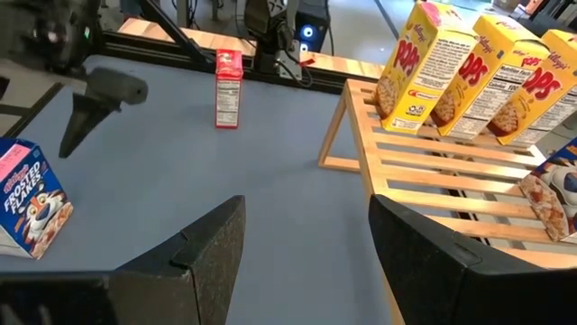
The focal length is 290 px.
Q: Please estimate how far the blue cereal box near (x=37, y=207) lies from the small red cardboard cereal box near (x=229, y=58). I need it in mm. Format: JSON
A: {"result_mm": 327}
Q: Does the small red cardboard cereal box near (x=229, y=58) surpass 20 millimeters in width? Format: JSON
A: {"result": true}
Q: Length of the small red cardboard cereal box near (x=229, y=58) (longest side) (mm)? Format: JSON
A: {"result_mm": 136}
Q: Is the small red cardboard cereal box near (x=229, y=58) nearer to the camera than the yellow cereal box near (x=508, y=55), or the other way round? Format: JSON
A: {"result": "yellow cereal box"}
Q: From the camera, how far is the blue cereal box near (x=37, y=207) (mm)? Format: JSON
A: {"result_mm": 313}
